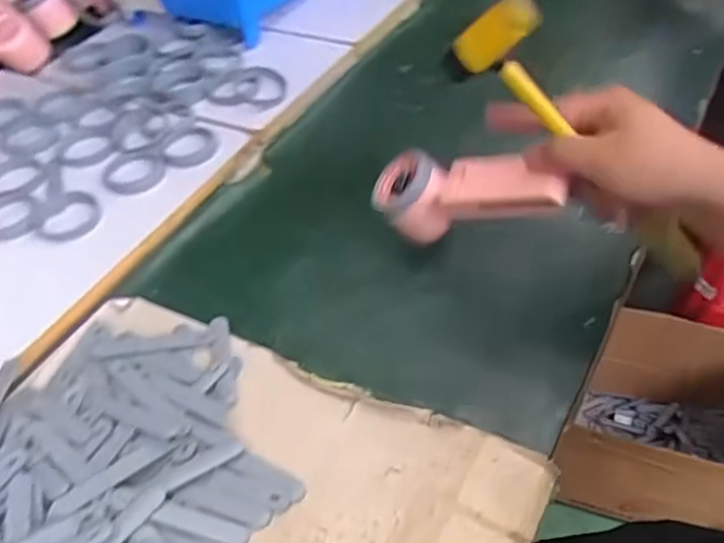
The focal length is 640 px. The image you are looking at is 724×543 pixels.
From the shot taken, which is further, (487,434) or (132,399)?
(132,399)

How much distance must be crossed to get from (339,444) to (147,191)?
0.359 metres

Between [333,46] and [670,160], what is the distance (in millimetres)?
520

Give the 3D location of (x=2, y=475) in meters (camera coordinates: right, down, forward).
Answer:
(-0.240, 0.140, 0.447)

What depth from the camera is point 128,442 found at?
1.516 ft

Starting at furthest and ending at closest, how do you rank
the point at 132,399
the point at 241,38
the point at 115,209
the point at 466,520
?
1. the point at 241,38
2. the point at 115,209
3. the point at 132,399
4. the point at 466,520

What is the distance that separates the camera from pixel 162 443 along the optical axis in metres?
0.456

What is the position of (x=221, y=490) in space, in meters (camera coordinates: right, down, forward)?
(-0.095, 0.151, 0.435)

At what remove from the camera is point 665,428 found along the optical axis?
112.3cm

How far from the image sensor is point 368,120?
2.461 ft

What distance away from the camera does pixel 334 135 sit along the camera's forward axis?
73.5 centimetres

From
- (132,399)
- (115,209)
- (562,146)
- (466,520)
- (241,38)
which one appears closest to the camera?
(466,520)

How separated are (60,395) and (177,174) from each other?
0.868ft

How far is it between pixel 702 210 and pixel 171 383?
0.406 meters

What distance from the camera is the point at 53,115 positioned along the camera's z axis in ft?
2.584

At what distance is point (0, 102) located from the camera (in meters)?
0.829

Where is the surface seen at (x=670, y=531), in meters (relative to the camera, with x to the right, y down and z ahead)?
(0.285, 0.240, 0.535)

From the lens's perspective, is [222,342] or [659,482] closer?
[222,342]

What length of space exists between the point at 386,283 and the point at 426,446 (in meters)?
0.156

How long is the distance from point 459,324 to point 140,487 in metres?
0.268

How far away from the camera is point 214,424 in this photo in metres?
0.471

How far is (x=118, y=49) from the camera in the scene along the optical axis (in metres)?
0.863

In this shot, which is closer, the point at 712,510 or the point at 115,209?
the point at 115,209
